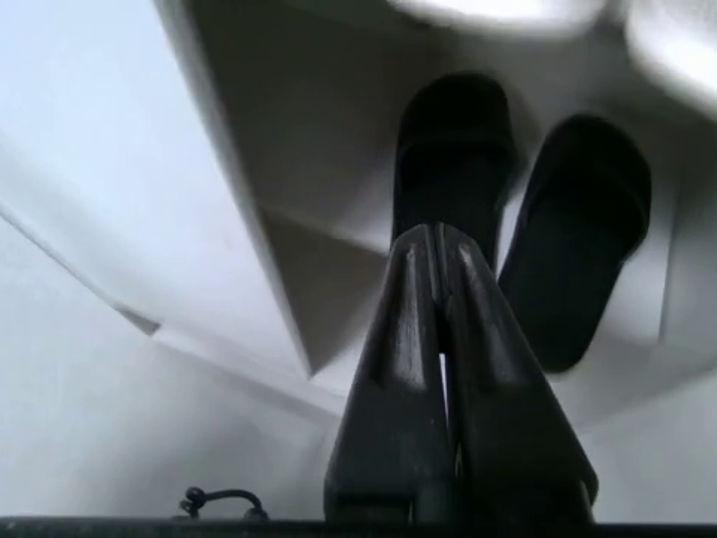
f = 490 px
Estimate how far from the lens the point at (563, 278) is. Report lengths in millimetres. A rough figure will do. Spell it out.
two hundred eighty-seven millimetres
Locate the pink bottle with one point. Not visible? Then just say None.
None
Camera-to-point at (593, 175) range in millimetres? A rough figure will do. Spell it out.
two hundred ninety-two millimetres
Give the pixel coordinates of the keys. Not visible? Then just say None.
None
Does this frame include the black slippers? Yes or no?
yes
